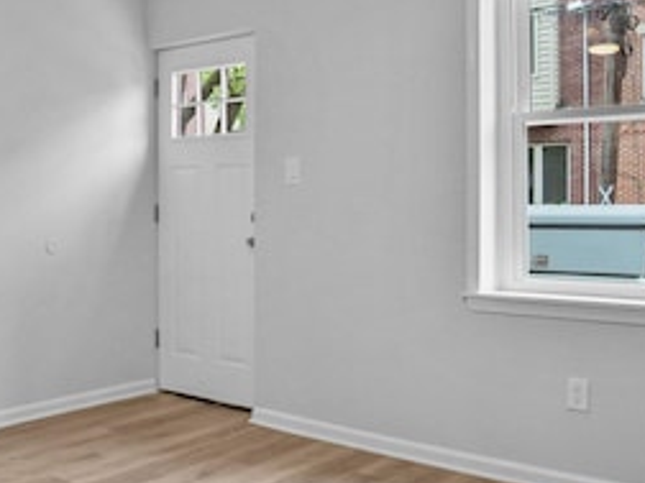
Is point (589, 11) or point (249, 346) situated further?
point (249, 346)

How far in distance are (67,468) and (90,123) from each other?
6.56 ft

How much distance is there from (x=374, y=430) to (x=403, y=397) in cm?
23

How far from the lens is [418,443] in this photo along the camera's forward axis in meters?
3.93

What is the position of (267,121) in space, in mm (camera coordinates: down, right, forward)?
(-640, -306, 4456)

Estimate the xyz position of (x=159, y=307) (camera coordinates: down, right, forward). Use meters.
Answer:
(0.41, -1.01, 5.10)

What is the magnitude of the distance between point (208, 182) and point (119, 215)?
1.88 ft

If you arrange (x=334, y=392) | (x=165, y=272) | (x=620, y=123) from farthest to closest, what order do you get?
1. (x=165, y=272)
2. (x=334, y=392)
3. (x=620, y=123)

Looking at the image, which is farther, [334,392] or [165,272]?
[165,272]

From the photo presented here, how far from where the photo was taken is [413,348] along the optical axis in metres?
3.96

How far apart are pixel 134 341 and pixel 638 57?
309 cm

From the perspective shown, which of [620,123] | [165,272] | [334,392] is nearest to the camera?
[620,123]

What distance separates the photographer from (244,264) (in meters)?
4.70

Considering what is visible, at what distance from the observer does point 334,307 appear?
4227 mm

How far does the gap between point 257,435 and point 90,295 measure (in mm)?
1282

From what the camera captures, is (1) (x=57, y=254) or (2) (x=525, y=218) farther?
(1) (x=57, y=254)

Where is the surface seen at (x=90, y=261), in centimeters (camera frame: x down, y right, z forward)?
(12, -134, 470)

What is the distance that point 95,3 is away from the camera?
15.3ft

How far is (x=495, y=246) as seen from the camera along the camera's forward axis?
383 cm

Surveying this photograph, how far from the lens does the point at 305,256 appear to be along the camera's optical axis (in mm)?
4329

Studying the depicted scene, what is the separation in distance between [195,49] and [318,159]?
1.17 meters

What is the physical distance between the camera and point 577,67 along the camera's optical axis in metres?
3.62

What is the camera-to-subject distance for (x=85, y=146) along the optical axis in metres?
4.63
